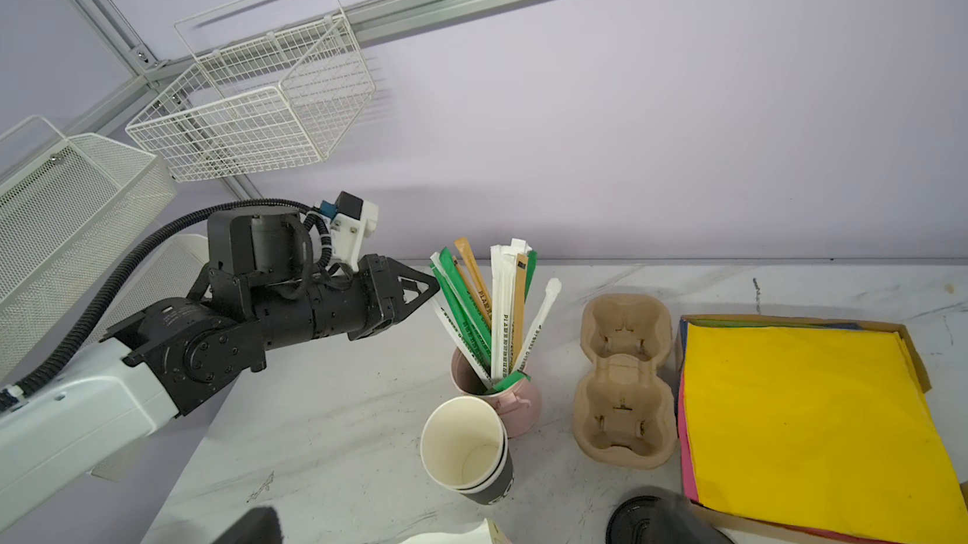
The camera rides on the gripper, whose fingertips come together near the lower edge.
- How far should the end effector advance along its axis to be level with the yellow sheet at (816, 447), in cm?
- 21.6 cm
- How far sideways must you move the gripper to be aligned with the yellow sheet, in cm?
- 33.5 cm to the right
